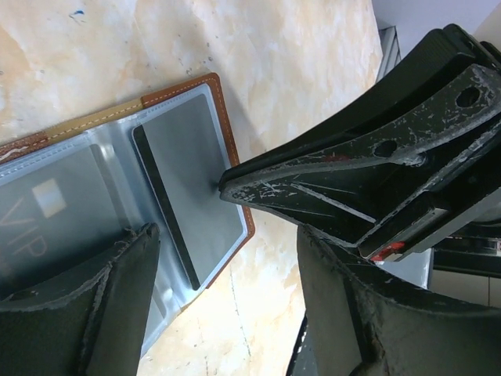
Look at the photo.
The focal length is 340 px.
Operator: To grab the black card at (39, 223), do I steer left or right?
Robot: Left.
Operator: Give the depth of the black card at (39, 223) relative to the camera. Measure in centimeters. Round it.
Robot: Approx. 12 cm.
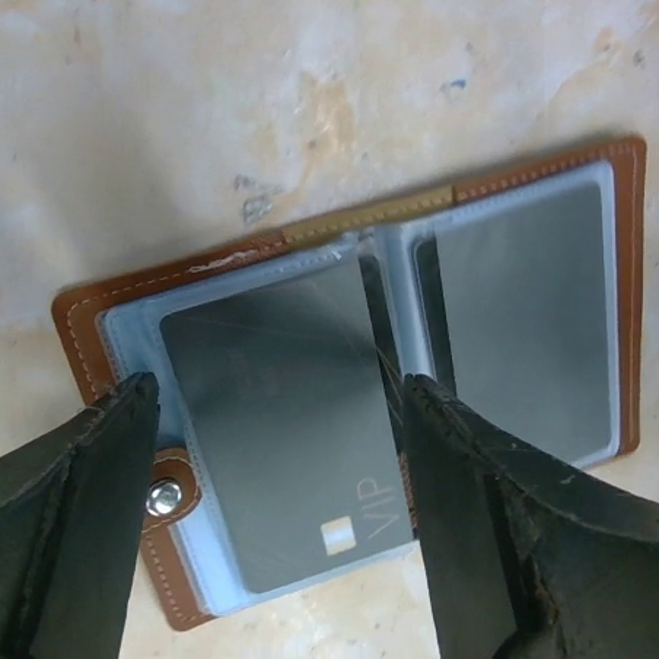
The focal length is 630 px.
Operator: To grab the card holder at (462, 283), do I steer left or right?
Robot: Right.
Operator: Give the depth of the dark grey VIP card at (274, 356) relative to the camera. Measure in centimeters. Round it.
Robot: Approx. 16 cm.
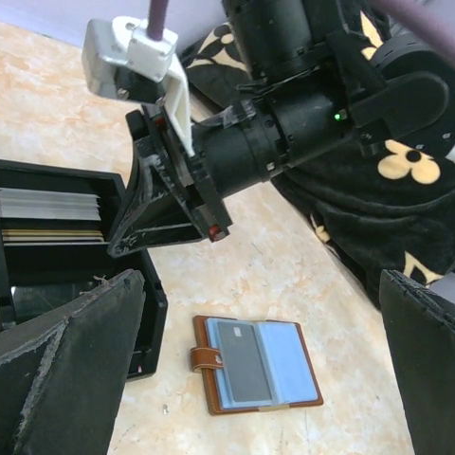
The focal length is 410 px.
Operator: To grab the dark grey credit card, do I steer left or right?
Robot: Left.
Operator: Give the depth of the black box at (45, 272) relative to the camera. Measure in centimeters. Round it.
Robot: Approx. 34 cm.
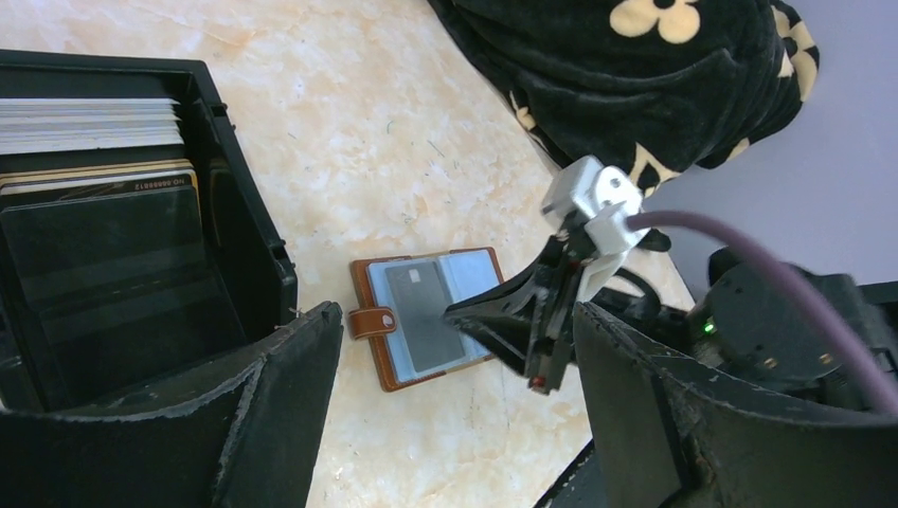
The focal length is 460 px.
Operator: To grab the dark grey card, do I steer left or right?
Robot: Left.
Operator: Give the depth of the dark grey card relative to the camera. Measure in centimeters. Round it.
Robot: Approx. 38 cm.
